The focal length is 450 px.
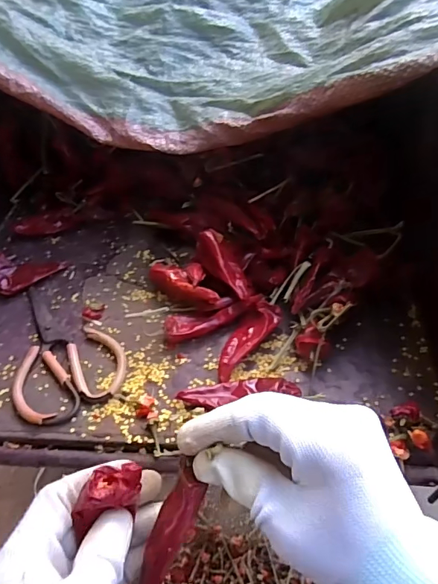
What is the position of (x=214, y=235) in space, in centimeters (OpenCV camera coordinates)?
(-0.5, -6.3, 49.9)

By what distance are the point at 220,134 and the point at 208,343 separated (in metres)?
0.223

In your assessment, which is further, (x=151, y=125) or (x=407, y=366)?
(x=151, y=125)

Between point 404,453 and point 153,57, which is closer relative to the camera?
point 404,453

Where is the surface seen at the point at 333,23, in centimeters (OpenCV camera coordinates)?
(13.2, -31.0, 51.8)

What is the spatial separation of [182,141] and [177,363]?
0.814 feet

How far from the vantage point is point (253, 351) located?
0.458m

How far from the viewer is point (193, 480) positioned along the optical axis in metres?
0.233

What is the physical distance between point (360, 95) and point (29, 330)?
413 millimetres

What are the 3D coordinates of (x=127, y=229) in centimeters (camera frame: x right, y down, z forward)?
(-12.4, -8.5, 60.7)

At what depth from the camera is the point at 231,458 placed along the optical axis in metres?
0.225

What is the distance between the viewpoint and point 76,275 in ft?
1.807

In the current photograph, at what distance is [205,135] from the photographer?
48.9cm

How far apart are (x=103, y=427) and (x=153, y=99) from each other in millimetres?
372

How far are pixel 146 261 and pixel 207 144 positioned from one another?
162 millimetres

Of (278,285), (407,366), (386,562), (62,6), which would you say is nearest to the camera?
(386,562)

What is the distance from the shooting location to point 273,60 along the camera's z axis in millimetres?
543

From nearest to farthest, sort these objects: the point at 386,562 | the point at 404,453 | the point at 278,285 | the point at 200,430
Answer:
1. the point at 386,562
2. the point at 200,430
3. the point at 404,453
4. the point at 278,285

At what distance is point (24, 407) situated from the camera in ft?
1.385

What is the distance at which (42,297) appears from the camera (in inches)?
20.71

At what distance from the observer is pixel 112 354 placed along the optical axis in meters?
0.467

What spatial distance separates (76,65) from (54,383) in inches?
14.65

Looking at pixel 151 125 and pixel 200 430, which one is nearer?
pixel 200 430
